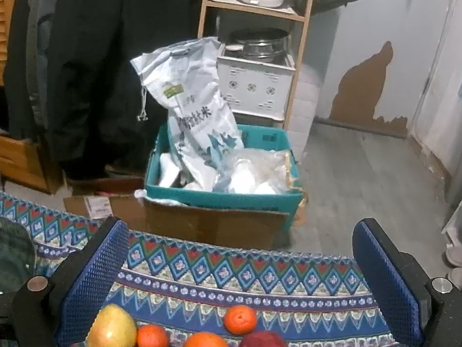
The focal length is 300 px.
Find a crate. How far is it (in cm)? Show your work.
Location: (253, 87)
Opposite edges: (256, 61), (256, 116)
Size in pixels = 116 - 61 = 55 px
Physical size ~ 16.5 cm
Distance from the camera = focal length * physical size / size in pixels = 300 * 16.5 / 55 = 90.0 cm
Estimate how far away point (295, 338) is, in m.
0.380
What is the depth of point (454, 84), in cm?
144.9
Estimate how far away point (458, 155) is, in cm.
142.0
